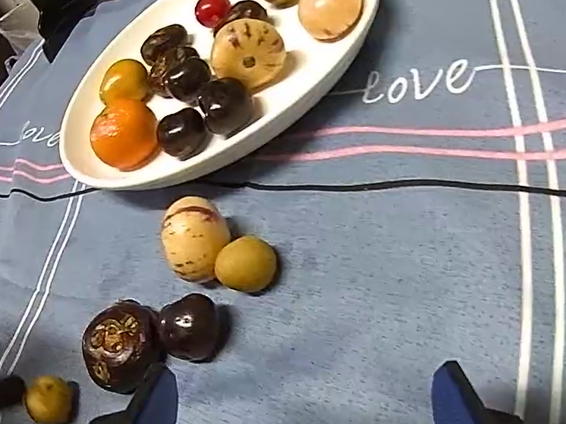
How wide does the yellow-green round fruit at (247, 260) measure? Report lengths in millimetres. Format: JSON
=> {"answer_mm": 28}
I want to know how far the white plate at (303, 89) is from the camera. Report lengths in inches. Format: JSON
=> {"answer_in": 8.8}
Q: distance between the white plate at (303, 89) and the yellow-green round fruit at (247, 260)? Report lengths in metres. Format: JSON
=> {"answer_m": 0.089}
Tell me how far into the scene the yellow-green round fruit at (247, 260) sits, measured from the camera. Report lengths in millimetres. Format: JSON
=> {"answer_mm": 207}
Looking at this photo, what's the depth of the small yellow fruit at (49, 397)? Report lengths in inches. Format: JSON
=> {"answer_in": 8.4}
